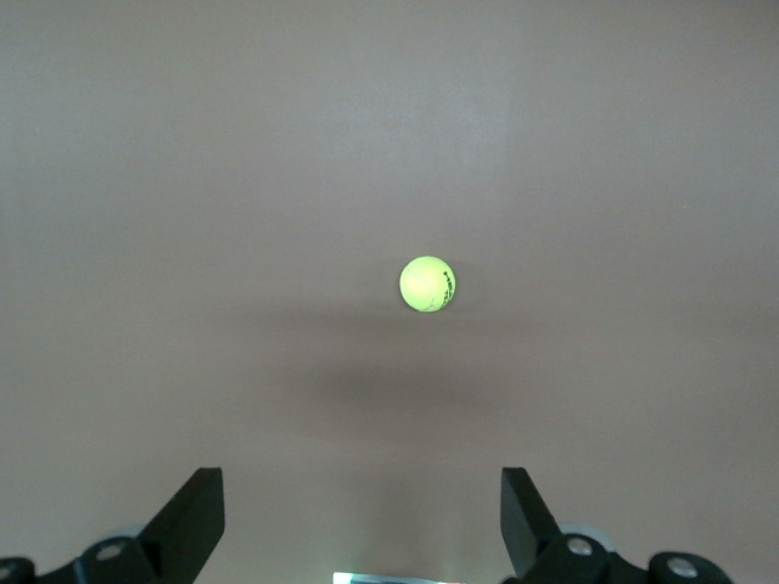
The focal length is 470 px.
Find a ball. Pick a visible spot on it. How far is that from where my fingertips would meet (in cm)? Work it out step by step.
Where the fingertips would meet: pixel (363, 475), depth ≈ 16.4 cm
Ball: pixel (427, 286), depth ≈ 54.5 cm
Forward = object depth - fingertip depth = 54.5 - 16.4 = 38.1 cm
Right of the fingertips ≈ 5.0 cm
Down from the fingertips ≈ -7.5 cm
Straight-line distance = √(forward² + right² + down²) = √(38.1² + 5.0² + (-7.5)²) = 39.2 cm
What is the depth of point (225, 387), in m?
0.633
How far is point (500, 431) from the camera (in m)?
0.630
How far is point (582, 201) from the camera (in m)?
0.568
